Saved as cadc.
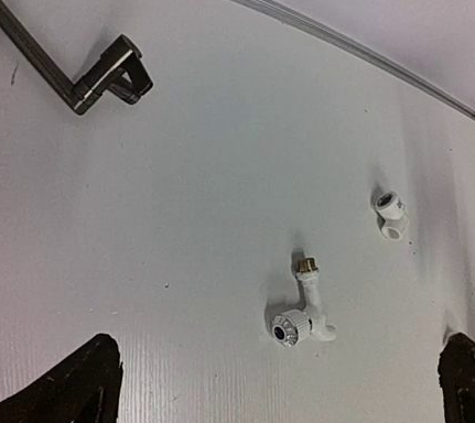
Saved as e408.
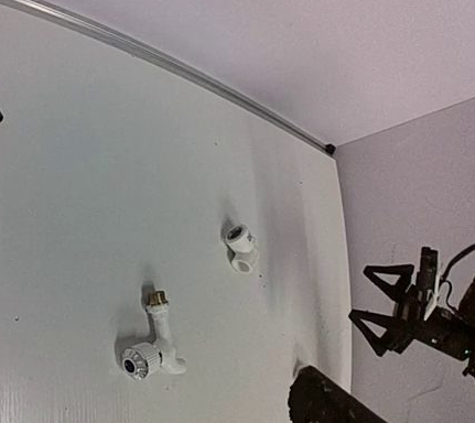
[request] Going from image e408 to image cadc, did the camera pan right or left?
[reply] Left
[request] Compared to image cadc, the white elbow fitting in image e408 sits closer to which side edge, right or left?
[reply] Left
